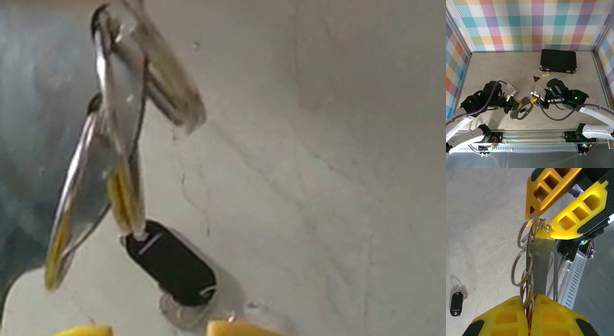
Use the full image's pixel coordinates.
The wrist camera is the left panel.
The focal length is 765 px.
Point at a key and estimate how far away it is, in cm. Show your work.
Location: (173, 263)
Opposite edges: (155, 281), (189, 247)
Apparent size = √((189 − 155)² + (281 − 247)²) = 48 px
Real size ≈ 2.2 cm
Distance from the camera = focal length × real size / apparent size = 765 × 2.2 / 48 = 35.1 cm
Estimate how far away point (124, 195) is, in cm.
7.6
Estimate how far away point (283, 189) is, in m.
0.370
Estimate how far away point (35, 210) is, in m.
0.082
